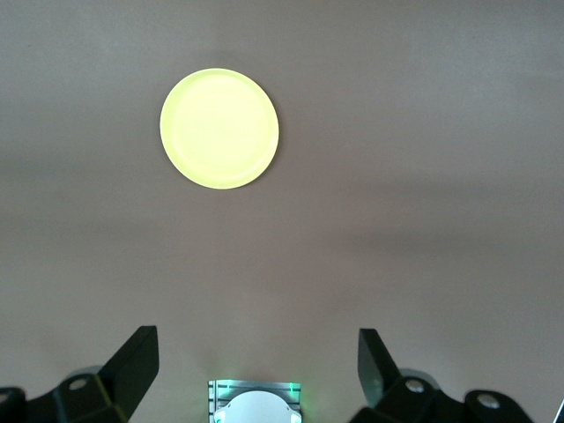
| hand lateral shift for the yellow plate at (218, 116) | 9 centimeters to the left |
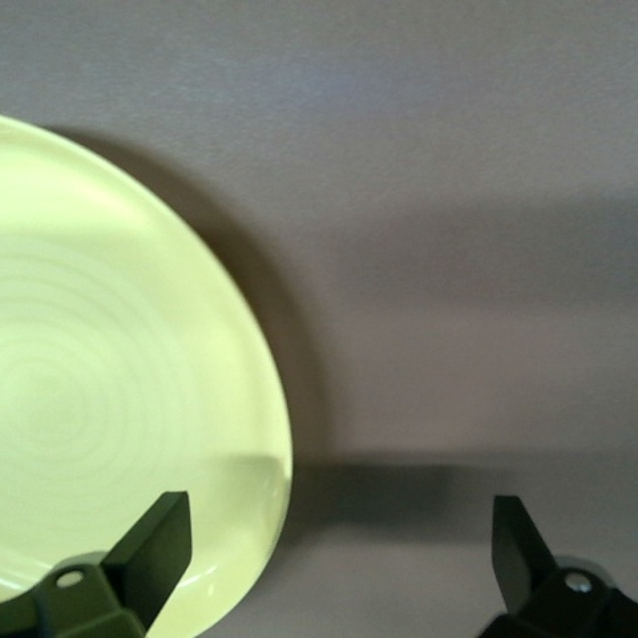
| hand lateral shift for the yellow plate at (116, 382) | 7 centimeters to the left |
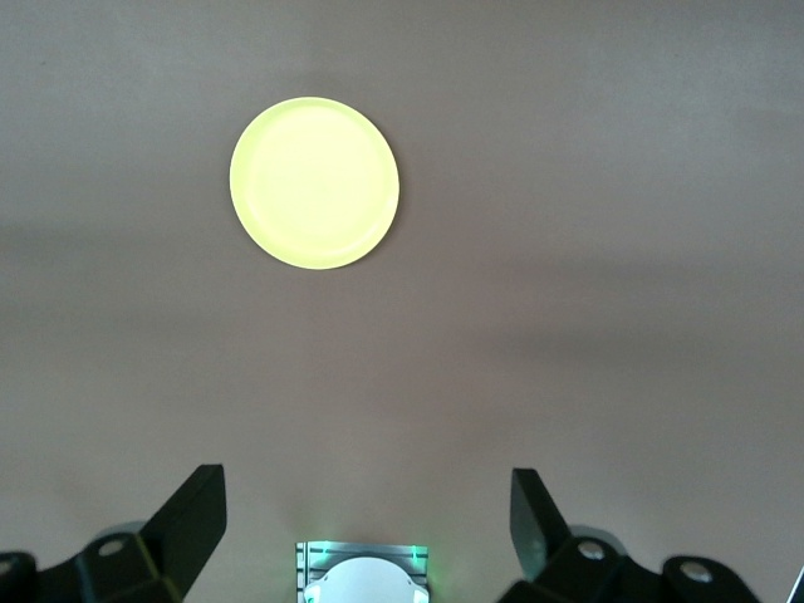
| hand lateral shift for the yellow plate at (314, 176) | 9 centimeters to the left |
